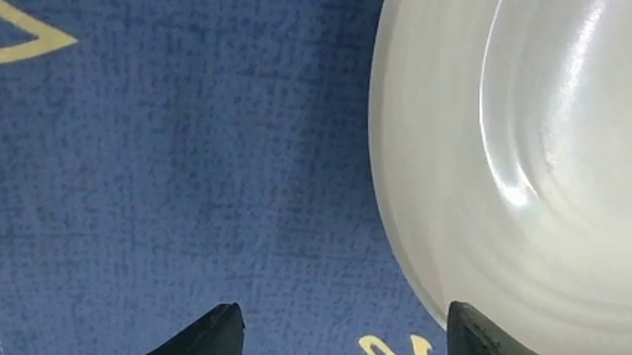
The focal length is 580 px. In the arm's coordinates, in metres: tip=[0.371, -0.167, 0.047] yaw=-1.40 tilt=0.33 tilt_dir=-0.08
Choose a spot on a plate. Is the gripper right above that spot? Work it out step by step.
Plate: pixel (587, 75)
Spot straight below the gripper: (335, 260)
Offset right in the picture: about 0.062 m
Offset up in the picture: about 0.055 m
Picture right, in the arm's axes = (cos(yaw), sin(yaw)) = (cos(-1.40), sin(-1.40)) = (0.170, -0.985)
Picture up, in the arm's axes = (-sin(yaw), cos(yaw)) = (0.985, 0.170)
Move = offset right * picture right + offset up * picture up = 0.062 * (0.170, -0.985) + 0.055 * (0.985, 0.170) = (0.065, -0.052) m
New position = tip + move = (0.371, -0.167) + (0.065, -0.052) = (0.436, -0.219) m
Distance to move = sqrt(0.065^2 + (-0.052)^2) = 0.083 m
Lined up (within 0.02 m)? 0.083 >= 0.02, so no
